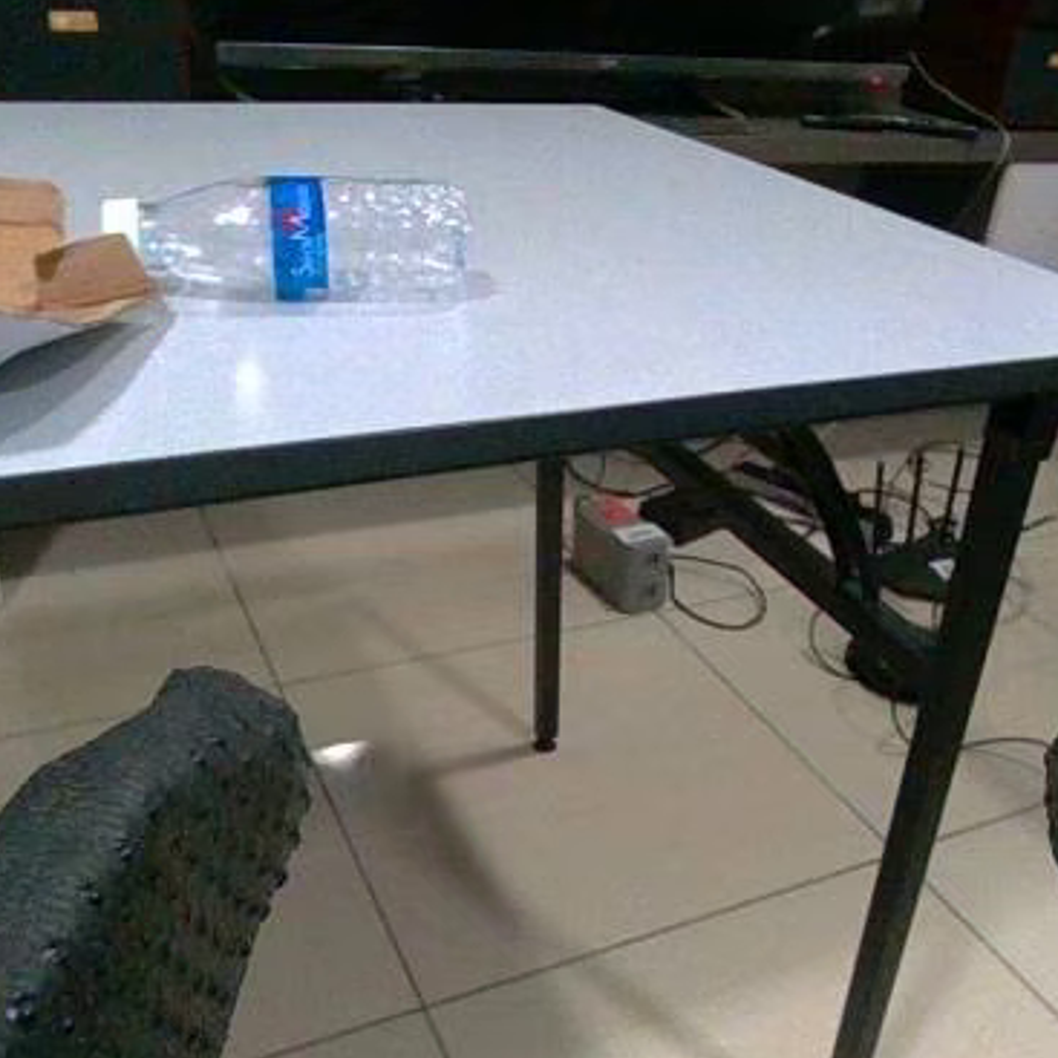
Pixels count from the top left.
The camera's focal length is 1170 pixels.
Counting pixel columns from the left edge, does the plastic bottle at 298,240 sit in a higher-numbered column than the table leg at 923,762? No
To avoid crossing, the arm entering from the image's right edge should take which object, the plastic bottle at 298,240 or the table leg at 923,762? The table leg
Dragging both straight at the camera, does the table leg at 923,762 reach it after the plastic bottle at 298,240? Yes
